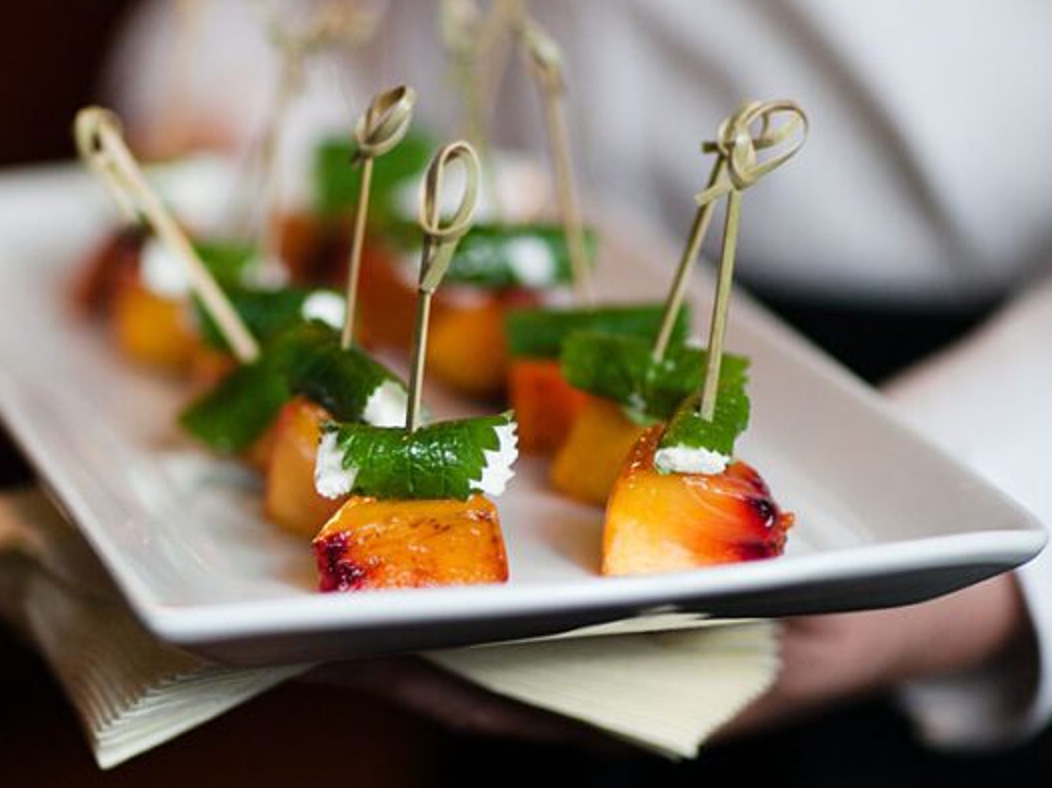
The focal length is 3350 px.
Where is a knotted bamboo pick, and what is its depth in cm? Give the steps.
Pixel: (731, 187)
Edges: (699, 411), (765, 101)
Size in the image = √((765 - 699)² + (411 - 101)²) = 317 px
Physical size ≈ 5.3 cm
Depth = focal length · physical size / size in the image = 3350 · 5.3 / 317 = 56.0 cm
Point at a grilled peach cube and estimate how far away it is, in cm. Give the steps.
Pixel: (411, 545)
Edges: (315, 549), (505, 541)
Size in the image = √((505 - 315)² + (549 - 541)²) = 190 px
Physical size ≈ 3.2 cm
Depth = focal length · physical size / size in the image = 3350 · 3.2 / 190 = 56.4 cm
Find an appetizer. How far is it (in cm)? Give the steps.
Pixel: (711, 413)
Edges: (669, 569), (751, 101)
Size in the image = √((751 - 669)² + (569 - 101)²) = 475 px
Physical size ≈ 7.9 cm
Depth = focal length · physical size / size in the image = 3350 · 7.9 / 475 = 55.7 cm
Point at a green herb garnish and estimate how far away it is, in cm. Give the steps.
Pixel: (281, 385)
Edges: (181, 425), (373, 357)
Size in the image = √((373 - 181)² + (425 - 357)²) = 204 px
Physical size ≈ 3.8 cm
Depth = focal length · physical size / size in the image = 3350 · 3.8 / 204 = 62.4 cm
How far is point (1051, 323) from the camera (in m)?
0.617
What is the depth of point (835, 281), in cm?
69.4
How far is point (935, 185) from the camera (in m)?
0.670
